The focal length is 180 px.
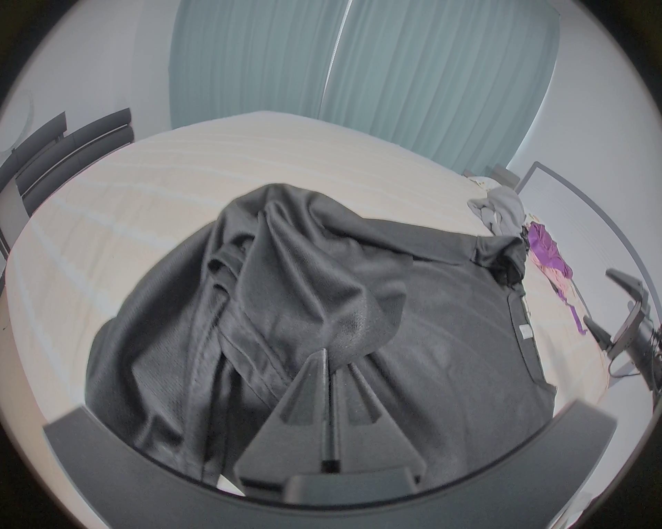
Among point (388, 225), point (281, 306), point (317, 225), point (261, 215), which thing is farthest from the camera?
point (388, 225)

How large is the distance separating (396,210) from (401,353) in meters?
0.225

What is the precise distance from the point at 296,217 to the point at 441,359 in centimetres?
17.5

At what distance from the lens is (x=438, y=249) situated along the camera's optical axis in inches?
8.20

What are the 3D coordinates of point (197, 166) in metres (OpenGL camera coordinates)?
(-0.220, 0.162, -0.231)

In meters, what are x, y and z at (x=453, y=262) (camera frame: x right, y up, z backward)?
(0.164, 0.003, -0.211)

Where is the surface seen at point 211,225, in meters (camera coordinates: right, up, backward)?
(-0.096, 0.031, -0.125)

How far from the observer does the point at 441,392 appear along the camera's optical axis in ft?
0.324

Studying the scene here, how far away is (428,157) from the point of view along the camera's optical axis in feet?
4.092

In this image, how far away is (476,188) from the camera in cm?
82.2

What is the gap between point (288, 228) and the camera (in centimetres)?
13.6

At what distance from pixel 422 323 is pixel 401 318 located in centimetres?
2.2

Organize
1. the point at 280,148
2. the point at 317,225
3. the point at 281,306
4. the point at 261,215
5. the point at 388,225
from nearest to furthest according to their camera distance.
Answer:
the point at 281,306 → the point at 261,215 → the point at 317,225 → the point at 388,225 → the point at 280,148

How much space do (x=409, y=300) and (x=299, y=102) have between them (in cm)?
161.5

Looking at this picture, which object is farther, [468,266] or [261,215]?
[468,266]

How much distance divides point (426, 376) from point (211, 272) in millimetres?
168

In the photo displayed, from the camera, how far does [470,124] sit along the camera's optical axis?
3.109 ft

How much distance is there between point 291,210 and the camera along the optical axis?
16.2 centimetres

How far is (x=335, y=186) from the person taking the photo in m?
0.271

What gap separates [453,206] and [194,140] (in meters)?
0.678

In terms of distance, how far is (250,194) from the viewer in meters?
0.153

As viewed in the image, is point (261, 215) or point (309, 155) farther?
point (309, 155)
